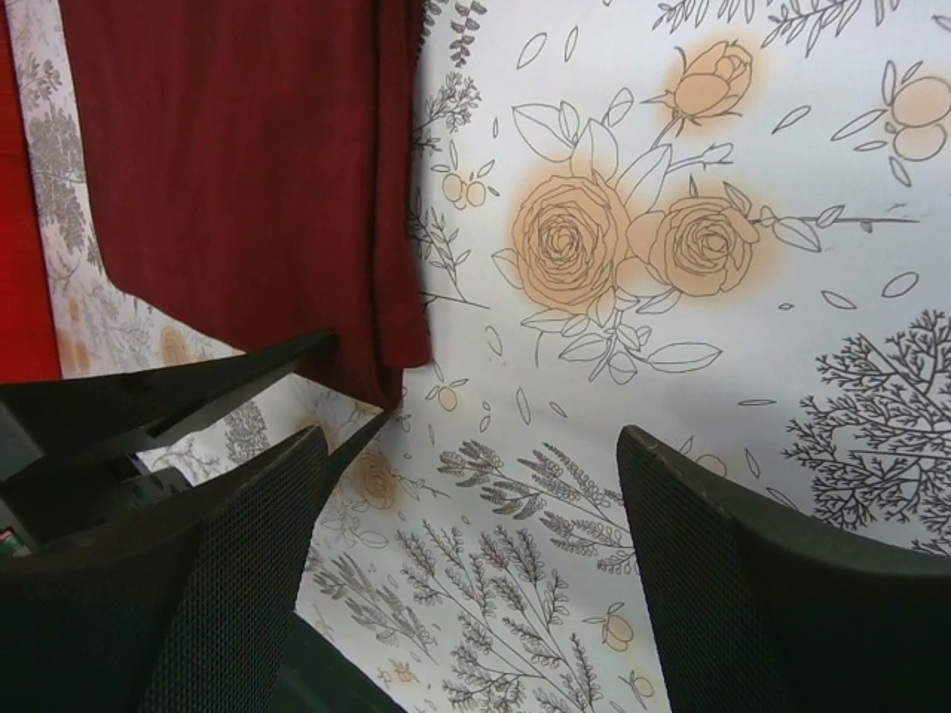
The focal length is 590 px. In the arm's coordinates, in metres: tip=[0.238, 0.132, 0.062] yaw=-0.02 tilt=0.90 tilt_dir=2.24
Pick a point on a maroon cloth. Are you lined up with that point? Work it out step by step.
Maroon cloth: pixel (245, 125)
Going straight down, the gripper lands at: (570, 397)
Gap right in the picture ≈ -0.136 m
Gap up in the picture ≈ 0.093 m
Picture right, in the arm's axes = (cos(yaw), sin(yaw)) = (cos(-0.02), sin(-0.02)) = (1.000, -0.020)
Picture up, in the arm's axes = (-sin(yaw), cos(yaw)) = (0.020, 1.000)
Move = gap right × picture right + gap up × picture up = -0.136 × (1.000, -0.020) + 0.093 × (0.020, 1.000) = (-0.134, 0.096) m
Target = tip + move = (0.238, 0.132) + (-0.134, 0.096) = (0.104, 0.228) m
Distance to move = √((-0.134)² + 0.096²) = 0.165 m
Lined up (within 0.02 m)? 0.165 ≥ 0.02, so no
